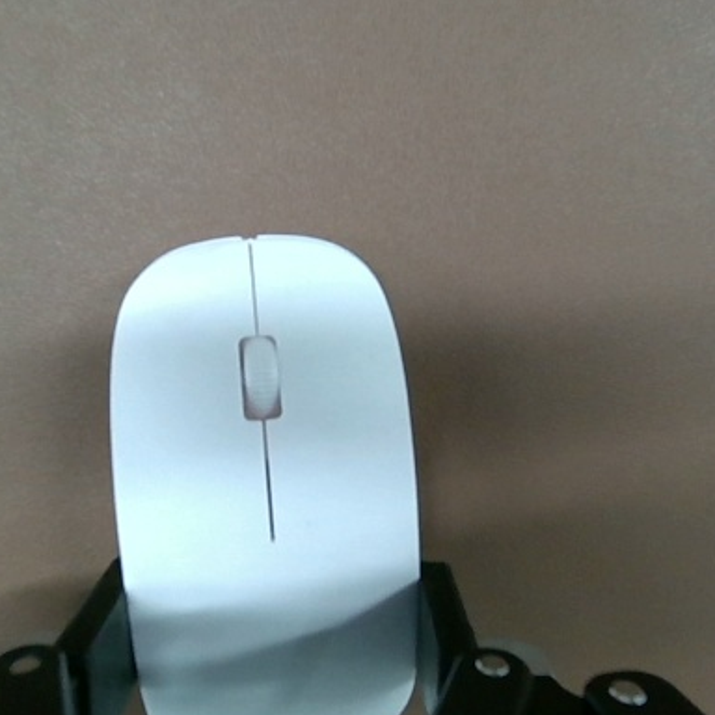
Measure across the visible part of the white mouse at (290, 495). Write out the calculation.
Actual size: about 5.7 cm
Edge pixels: (116, 510), (415, 485)
Size in the image = sqrt((415 - 116)^2 + (510 - 485)^2) = 300 px
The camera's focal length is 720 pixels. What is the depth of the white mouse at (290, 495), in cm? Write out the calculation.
Distance from the camera = focal length * actual size / size in the image = 720 * 5.7 / 300 = 13.7 cm
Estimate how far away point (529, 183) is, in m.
0.161
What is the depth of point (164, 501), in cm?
13.6
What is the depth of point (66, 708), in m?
0.103
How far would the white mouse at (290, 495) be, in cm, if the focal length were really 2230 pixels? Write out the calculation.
Distance from the camera = focal length * actual size / size in the image = 2230 * 5.7 / 300 = 42.4 cm
